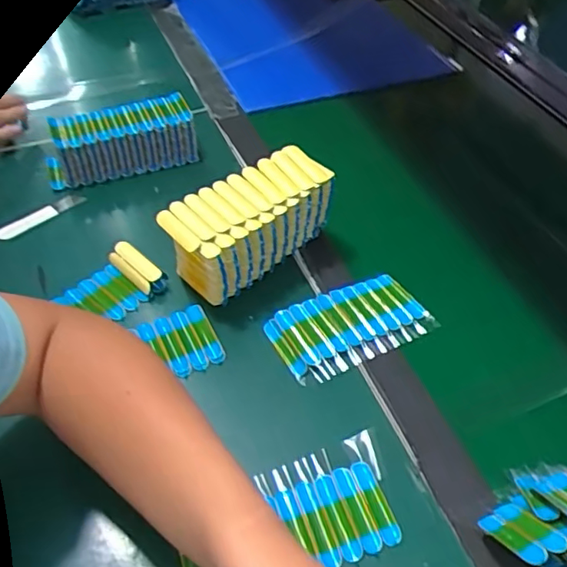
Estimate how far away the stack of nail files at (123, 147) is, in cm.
67.1
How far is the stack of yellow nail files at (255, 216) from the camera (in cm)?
56.3
